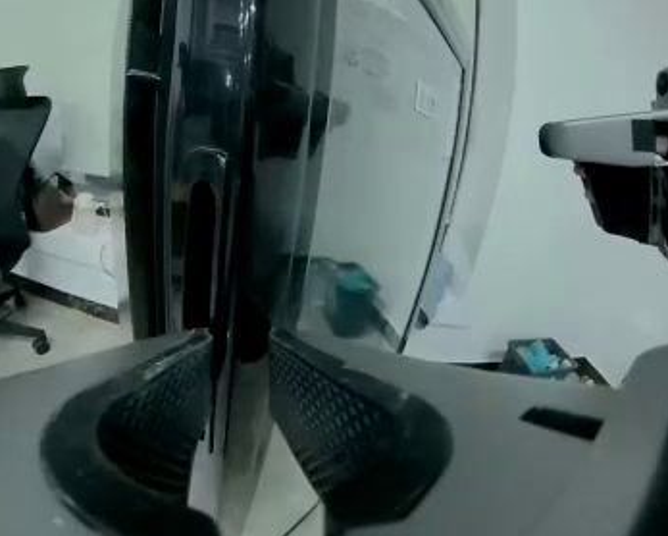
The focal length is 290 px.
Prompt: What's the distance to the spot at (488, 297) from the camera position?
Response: 111.3 centimetres.

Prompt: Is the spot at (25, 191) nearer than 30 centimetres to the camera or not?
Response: no

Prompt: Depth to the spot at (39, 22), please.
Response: The depth is 52.8 centimetres.

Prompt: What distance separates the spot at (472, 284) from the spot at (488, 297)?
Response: Roughly 9.7 centimetres.

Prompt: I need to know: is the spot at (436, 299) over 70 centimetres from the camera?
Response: yes

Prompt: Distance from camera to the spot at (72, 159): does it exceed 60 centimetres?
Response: yes

